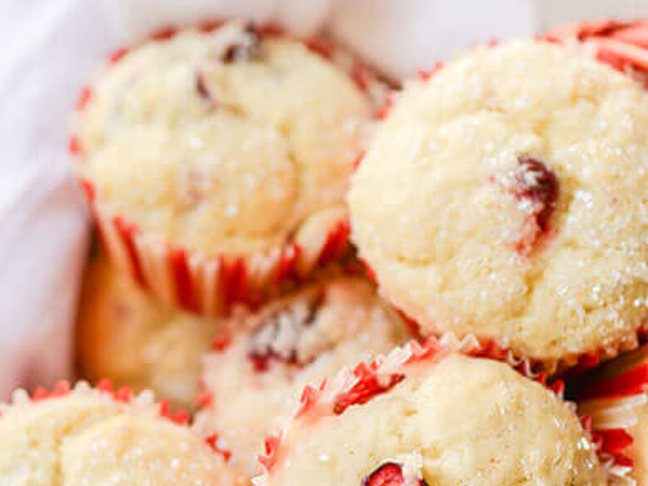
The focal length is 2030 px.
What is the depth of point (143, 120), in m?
0.437
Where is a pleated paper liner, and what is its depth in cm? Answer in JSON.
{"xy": [360, 393], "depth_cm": 37.0}
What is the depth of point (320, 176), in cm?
43.0
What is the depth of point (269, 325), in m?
0.437
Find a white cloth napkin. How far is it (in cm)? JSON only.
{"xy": [22, 244], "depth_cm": 46.3}
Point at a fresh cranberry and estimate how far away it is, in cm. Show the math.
Pixel: (531, 198)
Edge pixels: (527, 156), (532, 247)
Span in pixels = sqrt((532 - 527)**2 + (247 - 156)**2) = 91 px
Physical span ~ 1.7 cm
Depth = focal length * physical span / span in pixels = 2030 * 1.7 / 91 = 37.9 cm
